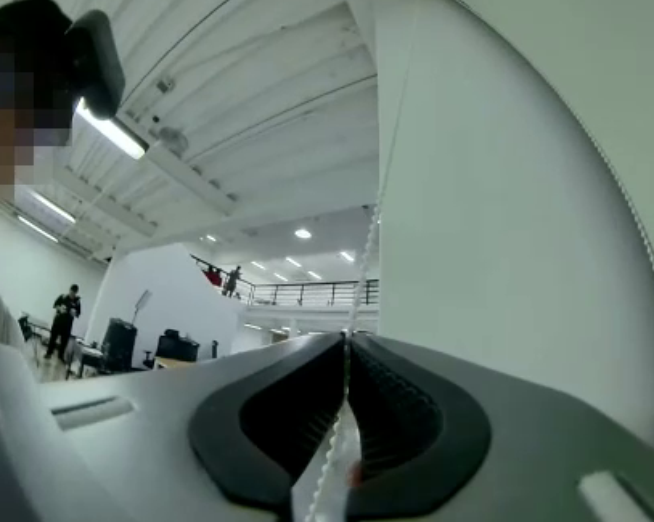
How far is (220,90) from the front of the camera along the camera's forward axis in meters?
1.224

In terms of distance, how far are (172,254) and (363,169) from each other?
4.458 m

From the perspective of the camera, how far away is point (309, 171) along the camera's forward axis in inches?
73.02

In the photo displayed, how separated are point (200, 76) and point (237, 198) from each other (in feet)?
4.331

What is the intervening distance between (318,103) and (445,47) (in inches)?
45.79

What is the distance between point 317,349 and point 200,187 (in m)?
2.404

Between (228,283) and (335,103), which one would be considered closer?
(335,103)

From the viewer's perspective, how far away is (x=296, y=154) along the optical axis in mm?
1702

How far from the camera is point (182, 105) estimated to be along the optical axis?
1.329 m

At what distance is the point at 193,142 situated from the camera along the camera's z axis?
1660 millimetres

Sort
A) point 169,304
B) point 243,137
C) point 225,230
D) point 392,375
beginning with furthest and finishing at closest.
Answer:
point 169,304 → point 225,230 → point 243,137 → point 392,375

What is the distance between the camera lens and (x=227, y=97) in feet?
4.154

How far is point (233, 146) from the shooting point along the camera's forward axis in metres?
1.688

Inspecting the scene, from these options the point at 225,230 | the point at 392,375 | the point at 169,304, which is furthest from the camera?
the point at 169,304

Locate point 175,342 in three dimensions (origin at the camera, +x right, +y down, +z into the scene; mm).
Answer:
(-2815, 1591, 4199)

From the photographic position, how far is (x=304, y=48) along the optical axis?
949mm

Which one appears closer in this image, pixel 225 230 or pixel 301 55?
pixel 301 55

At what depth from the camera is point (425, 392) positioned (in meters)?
0.068

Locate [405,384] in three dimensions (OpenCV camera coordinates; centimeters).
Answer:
(2.5, 4.2, 7.6)

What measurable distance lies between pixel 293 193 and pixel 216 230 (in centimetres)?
111.1

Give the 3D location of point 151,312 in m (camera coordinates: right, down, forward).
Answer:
(-3.322, 1.063, 4.177)

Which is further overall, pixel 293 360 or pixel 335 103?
pixel 335 103

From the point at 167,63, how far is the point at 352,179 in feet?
4.848
